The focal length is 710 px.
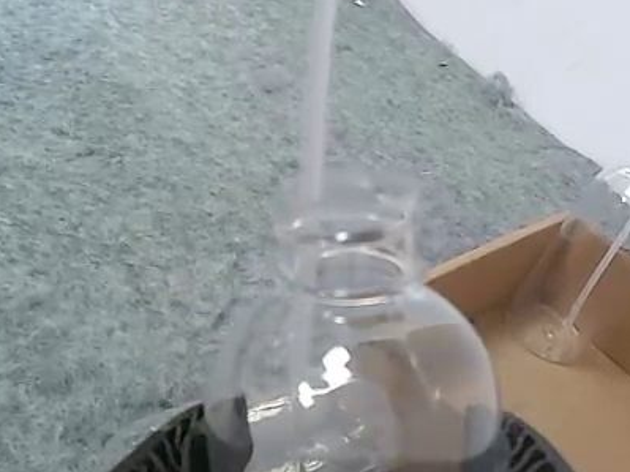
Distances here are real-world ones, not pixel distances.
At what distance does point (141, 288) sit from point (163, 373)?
45 millimetres

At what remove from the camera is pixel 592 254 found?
0.320 meters

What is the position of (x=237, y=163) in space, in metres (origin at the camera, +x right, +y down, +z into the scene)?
(-0.042, -0.039, 0.389)

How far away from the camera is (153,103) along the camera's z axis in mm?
410

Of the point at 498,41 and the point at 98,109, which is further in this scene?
the point at 498,41

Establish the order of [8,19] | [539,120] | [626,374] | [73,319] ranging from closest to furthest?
[73,319] < [626,374] < [8,19] < [539,120]

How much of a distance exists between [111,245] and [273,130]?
0.149 meters

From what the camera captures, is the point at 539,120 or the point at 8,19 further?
the point at 539,120

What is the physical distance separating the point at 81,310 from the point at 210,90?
0.202 metres

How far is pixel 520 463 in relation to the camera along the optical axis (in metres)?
0.107

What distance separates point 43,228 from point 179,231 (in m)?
0.057

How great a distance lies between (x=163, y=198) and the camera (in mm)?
346

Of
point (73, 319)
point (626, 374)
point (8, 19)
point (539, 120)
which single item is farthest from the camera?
point (539, 120)

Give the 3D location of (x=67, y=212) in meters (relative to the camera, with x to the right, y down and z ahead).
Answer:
(-0.108, -0.010, 0.319)

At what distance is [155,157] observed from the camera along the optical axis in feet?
1.214

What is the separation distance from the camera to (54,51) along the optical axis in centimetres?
42.1

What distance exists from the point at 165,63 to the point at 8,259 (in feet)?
0.658

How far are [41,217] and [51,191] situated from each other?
0.062 ft

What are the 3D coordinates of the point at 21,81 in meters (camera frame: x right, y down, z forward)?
(-0.153, -0.081, 0.388)

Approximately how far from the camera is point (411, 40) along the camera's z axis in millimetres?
610

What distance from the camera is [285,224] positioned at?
14.09 inches

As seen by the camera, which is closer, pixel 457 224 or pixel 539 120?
pixel 457 224

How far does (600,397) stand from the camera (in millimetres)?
326
